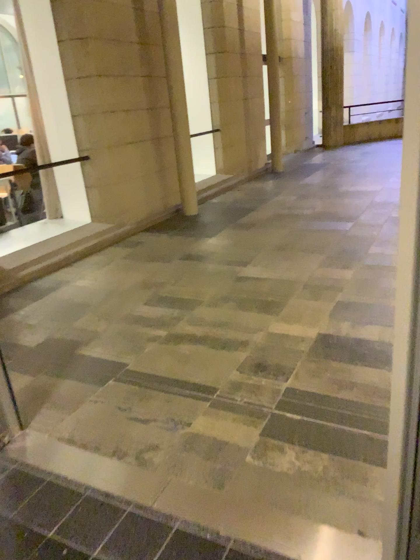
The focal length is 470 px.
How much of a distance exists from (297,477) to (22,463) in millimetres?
1146

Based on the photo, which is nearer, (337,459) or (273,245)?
(337,459)

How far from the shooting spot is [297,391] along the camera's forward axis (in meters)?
2.29

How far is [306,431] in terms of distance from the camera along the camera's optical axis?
2.02 metres

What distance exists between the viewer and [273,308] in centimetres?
322

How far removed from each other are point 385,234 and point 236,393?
283 cm

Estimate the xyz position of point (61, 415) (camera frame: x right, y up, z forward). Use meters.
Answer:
(-0.72, -0.69, 2.27)

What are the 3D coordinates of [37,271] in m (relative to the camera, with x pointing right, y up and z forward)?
(-1.65, 0.03, 4.50)

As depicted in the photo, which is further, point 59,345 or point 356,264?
point 356,264

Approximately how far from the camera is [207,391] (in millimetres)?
2365

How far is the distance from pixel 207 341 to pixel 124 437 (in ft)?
2.99

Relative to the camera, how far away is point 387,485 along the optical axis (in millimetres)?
1150

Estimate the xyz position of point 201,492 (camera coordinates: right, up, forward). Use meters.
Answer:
(-0.03, -0.81, 1.74)

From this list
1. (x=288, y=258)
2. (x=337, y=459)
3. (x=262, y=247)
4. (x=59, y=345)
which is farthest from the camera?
(x=262, y=247)

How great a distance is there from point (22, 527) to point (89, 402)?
0.73m

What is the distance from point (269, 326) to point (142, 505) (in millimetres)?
1500

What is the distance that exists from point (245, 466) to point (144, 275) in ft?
8.11

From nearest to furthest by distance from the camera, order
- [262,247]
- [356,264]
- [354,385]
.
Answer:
[354,385]
[356,264]
[262,247]

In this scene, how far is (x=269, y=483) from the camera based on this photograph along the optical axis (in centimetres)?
176

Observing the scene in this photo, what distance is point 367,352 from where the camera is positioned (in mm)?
2582

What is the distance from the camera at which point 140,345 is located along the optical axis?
113 inches

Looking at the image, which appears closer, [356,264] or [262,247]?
[356,264]

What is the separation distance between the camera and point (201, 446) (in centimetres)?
199
